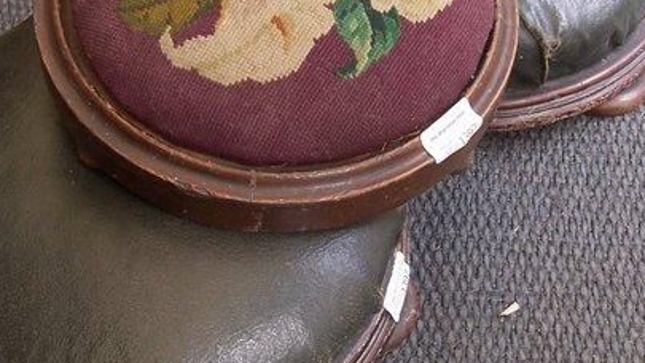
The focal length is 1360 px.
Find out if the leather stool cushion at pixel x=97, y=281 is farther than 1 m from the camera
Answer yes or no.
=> no
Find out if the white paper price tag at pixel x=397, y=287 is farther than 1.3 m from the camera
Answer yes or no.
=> no
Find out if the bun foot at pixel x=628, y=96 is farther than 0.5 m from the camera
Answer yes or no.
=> yes
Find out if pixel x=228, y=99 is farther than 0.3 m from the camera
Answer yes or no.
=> yes
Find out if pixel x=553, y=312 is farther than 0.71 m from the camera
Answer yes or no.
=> yes
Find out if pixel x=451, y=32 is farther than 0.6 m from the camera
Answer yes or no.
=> yes
